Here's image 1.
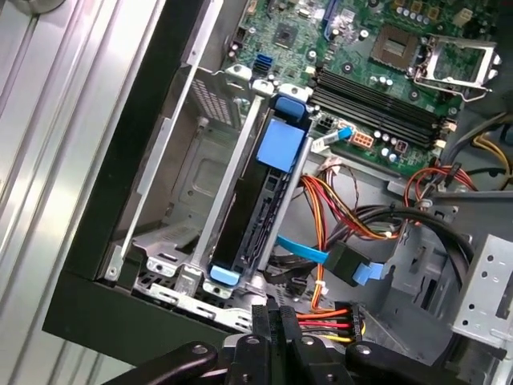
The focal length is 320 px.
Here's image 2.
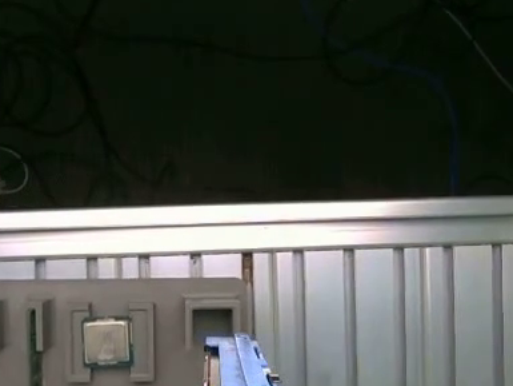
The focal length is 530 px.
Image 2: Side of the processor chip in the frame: left.
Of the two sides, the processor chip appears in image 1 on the right.
